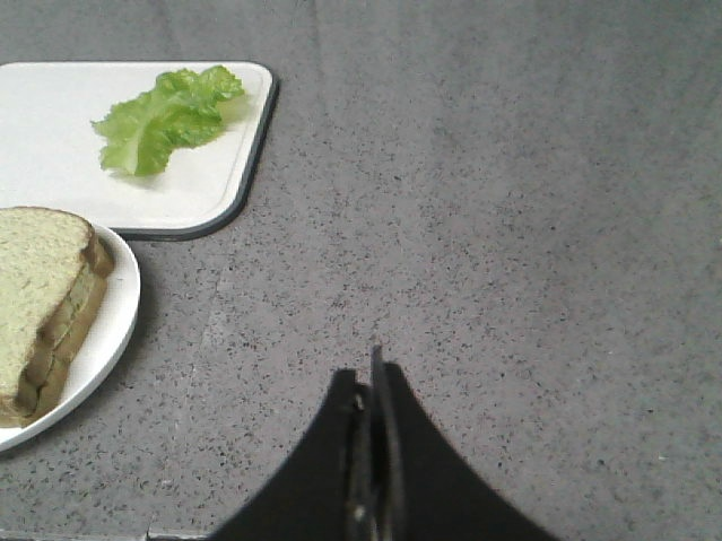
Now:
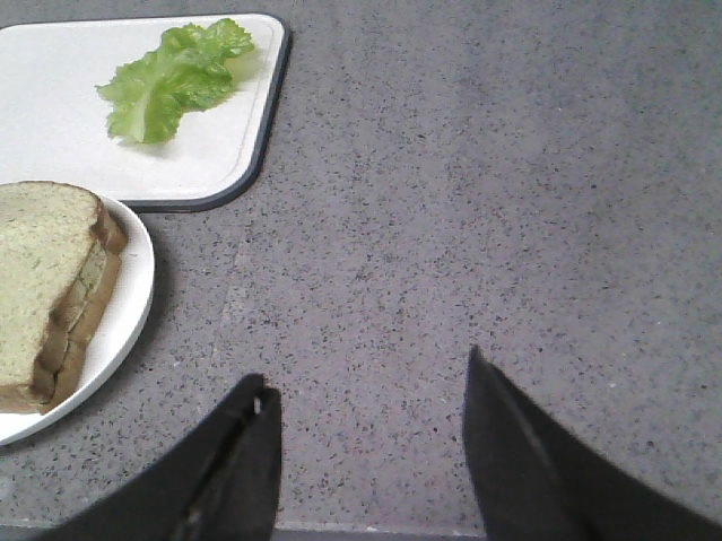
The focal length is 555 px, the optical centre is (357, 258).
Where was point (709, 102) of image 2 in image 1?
[658, 156]
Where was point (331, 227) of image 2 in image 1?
[310, 258]
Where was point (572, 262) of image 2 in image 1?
[532, 296]
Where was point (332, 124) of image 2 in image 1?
[315, 164]
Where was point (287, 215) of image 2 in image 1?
[269, 245]
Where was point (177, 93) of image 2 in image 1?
[169, 130]
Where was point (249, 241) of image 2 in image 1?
[231, 268]
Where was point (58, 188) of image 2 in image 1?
[51, 213]
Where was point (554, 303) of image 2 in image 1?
[515, 332]
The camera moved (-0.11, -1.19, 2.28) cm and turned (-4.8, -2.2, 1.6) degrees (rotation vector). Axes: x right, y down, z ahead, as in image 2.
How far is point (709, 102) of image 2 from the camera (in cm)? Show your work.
In image 1: (658, 156)
Lens distortion: small
Corrected for the turn = (658, 156) rotated by (4.8, 2.2, -1.6) degrees = (689, 95)
Shift in x = 689 - 709 = -20 px
Pixels from centre = 689 - 357 = 332 px
Depth = (focal length * move right - pixels from centre * move ahead) / shift = (555 * (-0.11) - 332 * 2.28) / (-20) = (-61.05 - 756.96) / (-20) = -818.01 / (-20) = 40.9 cm
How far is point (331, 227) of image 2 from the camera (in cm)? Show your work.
In image 1: (310, 258)
Lens distortion: small
Corrected for the turn = (310, 258) rotated by (4.8, 2.2, -1.6) degrees = (331, 212)
Shift in y = 212 - 227 = -15 px
Pixels from centre = 212 - 258 = -46 px
Depth = (focal length * move down - pixels from centre * move ahead) / shift = (555 * (-1.19) - (-46) * 2.28) / (-15) = (-660.45 - (-104.88)) / (-15) = -555.57 / (-15) = 37.0 cm
